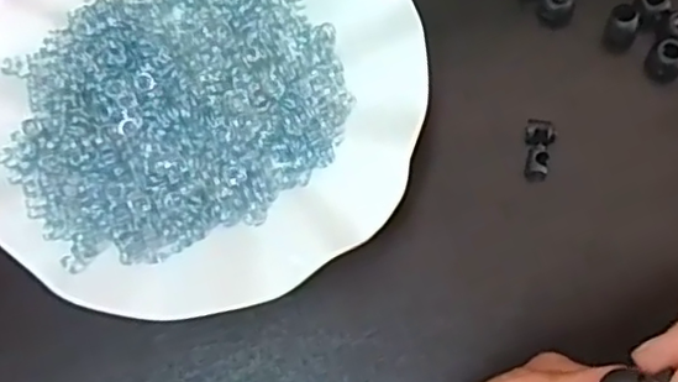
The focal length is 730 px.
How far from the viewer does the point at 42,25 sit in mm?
334

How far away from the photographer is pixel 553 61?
31.6 cm

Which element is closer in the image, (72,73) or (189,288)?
(189,288)

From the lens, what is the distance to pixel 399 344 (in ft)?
0.964

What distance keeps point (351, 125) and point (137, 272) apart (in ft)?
0.325

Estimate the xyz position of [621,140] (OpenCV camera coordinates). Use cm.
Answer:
(11.9, -2.1, 29.5)

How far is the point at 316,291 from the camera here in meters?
0.303

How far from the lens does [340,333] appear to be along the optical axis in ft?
0.978

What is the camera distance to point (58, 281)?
297mm

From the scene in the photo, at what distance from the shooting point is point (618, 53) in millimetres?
316

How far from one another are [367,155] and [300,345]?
7.9cm

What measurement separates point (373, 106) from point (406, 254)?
62 mm

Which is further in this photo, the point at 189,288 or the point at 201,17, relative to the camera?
the point at 201,17

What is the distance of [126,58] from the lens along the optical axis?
1.072 feet

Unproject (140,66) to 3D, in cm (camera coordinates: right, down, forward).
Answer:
(-8.3, -5.4, 32.5)

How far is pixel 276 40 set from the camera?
0.325 meters

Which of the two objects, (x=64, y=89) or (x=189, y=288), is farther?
(x=64, y=89)

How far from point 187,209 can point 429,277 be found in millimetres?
101

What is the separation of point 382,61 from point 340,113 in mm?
28

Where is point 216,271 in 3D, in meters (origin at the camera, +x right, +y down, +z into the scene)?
(-0.045, 0.030, 0.296)

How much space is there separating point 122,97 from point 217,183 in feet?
0.183
